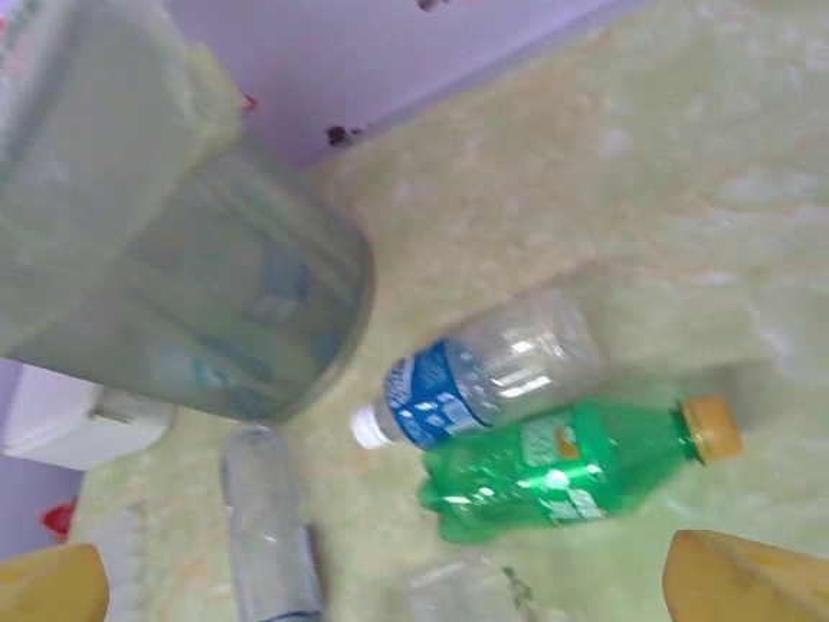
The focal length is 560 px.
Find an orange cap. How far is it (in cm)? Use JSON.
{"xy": [708, 418], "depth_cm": 25.2}
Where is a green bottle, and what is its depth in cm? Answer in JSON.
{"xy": [587, 460], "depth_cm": 26.4}
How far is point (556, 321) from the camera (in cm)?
30.7
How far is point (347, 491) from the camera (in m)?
0.422
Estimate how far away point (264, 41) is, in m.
0.522
